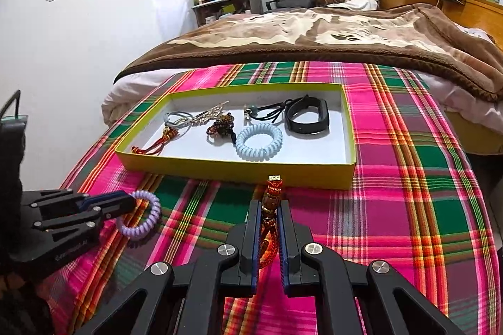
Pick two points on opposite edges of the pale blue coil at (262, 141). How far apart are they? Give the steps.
True size: about 5.2 cm
Edge pixels: (235, 141), (282, 141)
Size in the image = 282 - 235 = 47 px
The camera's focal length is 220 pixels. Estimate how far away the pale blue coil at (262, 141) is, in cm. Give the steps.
Distance = focal length * true size / size in the image = 220 * 5.2 / 47 = 24.3 cm
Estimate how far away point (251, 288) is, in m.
0.064
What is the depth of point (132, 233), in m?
0.164
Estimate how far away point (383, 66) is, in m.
0.364
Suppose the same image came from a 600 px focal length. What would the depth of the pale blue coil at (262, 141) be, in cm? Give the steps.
Distance = focal length * true size / size in the image = 600 * 5.2 / 47 = 66.4 cm
